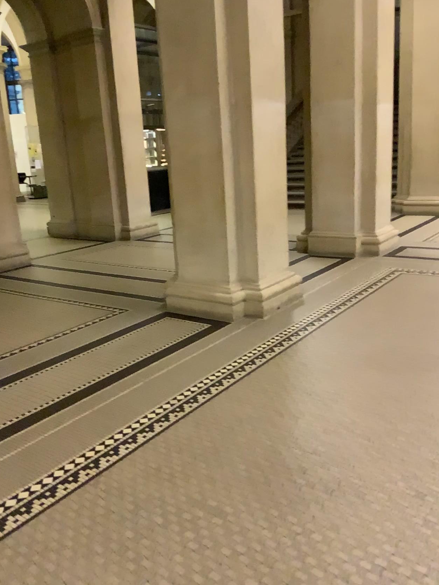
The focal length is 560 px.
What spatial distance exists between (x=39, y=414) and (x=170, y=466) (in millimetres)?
973

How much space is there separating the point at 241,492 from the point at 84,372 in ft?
5.54

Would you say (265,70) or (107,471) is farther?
(265,70)

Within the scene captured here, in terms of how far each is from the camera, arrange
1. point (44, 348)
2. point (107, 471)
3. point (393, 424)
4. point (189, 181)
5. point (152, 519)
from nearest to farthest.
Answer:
point (152, 519) → point (107, 471) → point (393, 424) → point (44, 348) → point (189, 181)

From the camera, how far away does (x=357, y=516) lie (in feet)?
7.01

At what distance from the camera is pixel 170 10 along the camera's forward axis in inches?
167

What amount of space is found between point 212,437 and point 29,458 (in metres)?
0.88

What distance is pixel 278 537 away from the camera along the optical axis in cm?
204

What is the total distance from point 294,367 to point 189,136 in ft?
6.81

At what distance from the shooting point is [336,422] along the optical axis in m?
2.83

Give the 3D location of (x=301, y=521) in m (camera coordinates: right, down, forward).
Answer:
(0.31, 0.86, 2.12)

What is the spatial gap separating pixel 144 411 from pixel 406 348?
5.89ft

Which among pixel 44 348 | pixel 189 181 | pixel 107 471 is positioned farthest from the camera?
pixel 189 181

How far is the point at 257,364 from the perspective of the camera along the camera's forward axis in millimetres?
3646

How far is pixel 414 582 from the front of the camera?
1.82 m

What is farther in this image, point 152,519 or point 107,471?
point 107,471

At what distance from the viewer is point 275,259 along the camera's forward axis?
4.92m

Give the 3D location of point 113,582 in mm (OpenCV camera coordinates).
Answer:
(-356, 967, 1876)

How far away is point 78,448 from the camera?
8.92 feet

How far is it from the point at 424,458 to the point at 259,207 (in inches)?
101

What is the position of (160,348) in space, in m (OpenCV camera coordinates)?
(-0.43, 0.40, 3.99)

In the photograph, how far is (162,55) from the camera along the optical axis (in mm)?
4384
